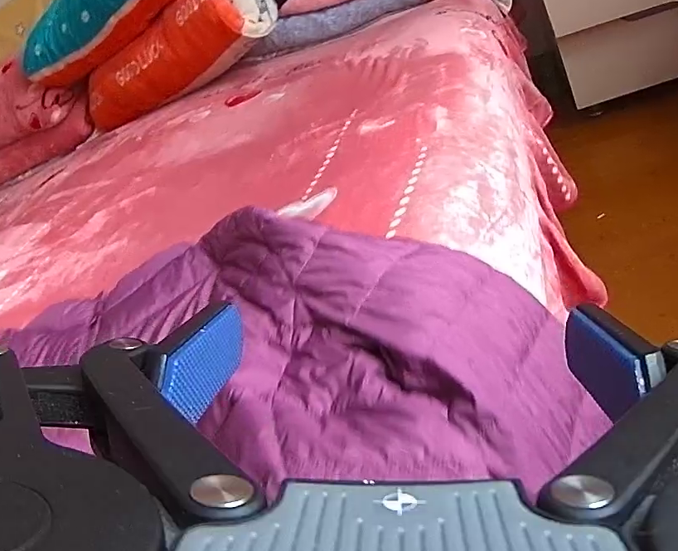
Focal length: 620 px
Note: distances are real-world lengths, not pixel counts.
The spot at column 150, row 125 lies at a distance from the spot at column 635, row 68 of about 112 cm.
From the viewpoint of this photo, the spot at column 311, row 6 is 126 cm away.
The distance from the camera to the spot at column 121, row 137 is 133 cm.
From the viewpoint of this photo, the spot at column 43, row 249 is 87 cm away.
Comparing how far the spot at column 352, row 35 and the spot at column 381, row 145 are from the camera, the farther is the spot at column 352, row 35.
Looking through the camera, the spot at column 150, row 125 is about 130 cm away.
